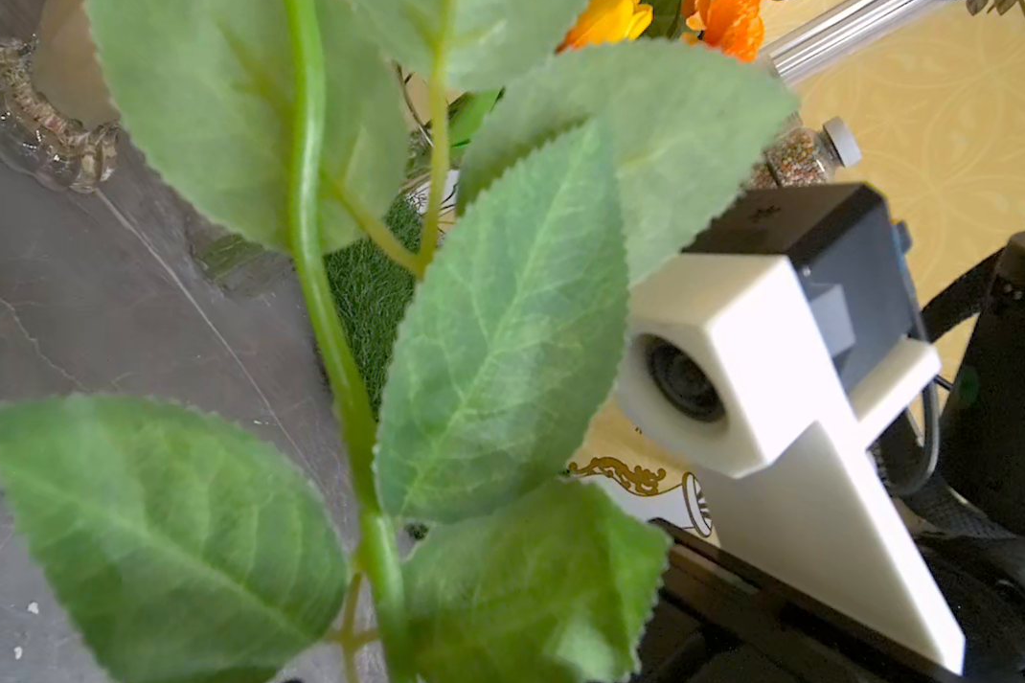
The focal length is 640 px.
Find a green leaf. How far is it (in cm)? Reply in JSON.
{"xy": [151, 564], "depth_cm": 7.8}
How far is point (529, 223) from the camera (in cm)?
9.0
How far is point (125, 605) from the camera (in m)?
0.077
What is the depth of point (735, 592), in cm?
14.2
